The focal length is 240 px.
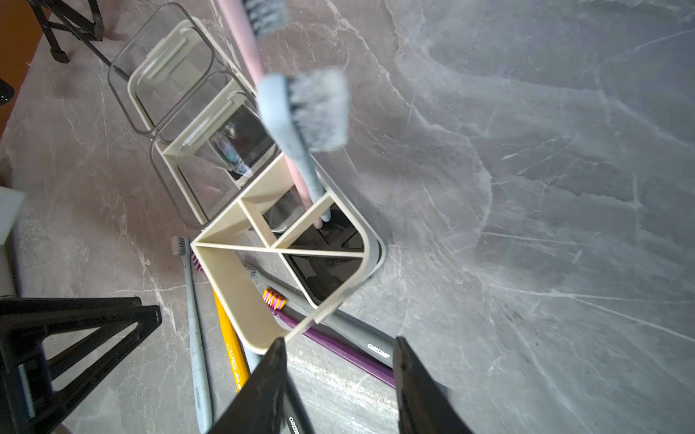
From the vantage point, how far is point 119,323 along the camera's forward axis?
0.175 m

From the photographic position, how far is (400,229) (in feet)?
0.719

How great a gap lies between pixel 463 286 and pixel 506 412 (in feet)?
0.284

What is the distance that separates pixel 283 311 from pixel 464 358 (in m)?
0.159

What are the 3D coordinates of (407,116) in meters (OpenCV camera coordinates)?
(0.065, -0.085, 0.233)

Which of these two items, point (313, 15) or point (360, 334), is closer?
point (360, 334)

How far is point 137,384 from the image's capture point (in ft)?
0.873

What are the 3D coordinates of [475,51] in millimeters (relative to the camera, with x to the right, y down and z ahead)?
(126, -139, 226)

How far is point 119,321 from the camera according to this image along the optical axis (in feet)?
0.573

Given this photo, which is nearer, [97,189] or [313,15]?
[313,15]

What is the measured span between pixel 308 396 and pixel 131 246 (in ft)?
0.872

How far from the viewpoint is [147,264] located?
0.287 m

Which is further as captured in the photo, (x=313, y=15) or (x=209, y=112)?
(x=313, y=15)

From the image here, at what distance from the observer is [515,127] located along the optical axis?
0.208m

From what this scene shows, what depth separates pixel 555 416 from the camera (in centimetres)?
17.3

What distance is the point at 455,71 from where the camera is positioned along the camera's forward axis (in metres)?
0.228

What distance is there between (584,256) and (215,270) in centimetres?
25.6
